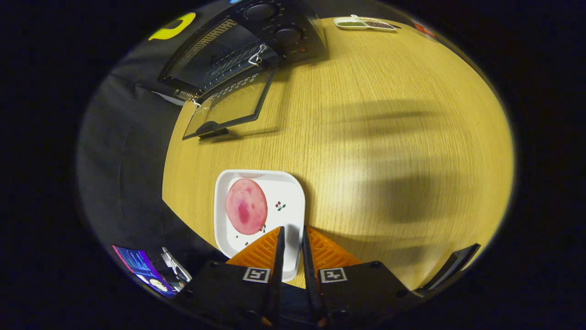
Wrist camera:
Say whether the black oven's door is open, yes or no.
Yes, it is open.
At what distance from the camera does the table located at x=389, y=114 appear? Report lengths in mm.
122
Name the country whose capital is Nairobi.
Nairobi is the capital of Kenya.
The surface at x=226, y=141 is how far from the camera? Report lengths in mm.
241
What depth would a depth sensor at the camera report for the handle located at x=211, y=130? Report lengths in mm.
190
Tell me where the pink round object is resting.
The pink round object is in the white tray with rounded corners.
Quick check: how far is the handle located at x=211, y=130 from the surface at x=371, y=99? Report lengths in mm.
218
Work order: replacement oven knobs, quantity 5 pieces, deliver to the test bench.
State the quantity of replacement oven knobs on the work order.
The work order lists 5 pieces.
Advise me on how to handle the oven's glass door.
Move it slowly by its handle and avoid pressing down on it, so the glass and hinges aren't strained.
